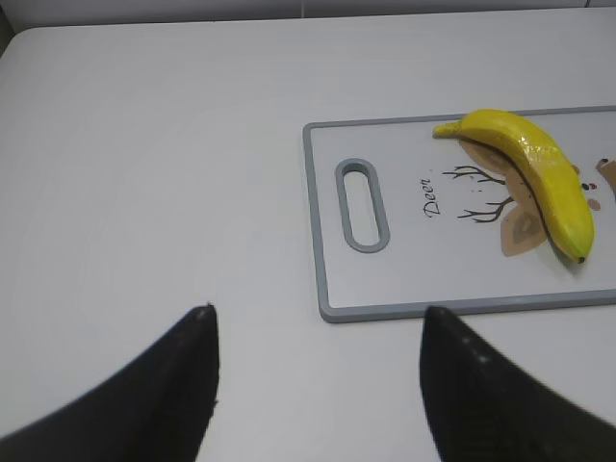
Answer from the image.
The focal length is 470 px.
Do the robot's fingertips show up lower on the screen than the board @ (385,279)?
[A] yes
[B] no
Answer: [A]
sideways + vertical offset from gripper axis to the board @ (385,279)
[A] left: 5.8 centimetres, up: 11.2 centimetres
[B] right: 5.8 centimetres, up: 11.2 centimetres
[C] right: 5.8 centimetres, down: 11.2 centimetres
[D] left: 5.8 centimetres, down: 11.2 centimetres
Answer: [C]
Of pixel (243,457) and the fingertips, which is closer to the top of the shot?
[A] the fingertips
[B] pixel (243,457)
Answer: [A]
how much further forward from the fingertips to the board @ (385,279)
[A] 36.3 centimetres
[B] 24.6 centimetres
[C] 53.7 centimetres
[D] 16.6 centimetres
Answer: [B]
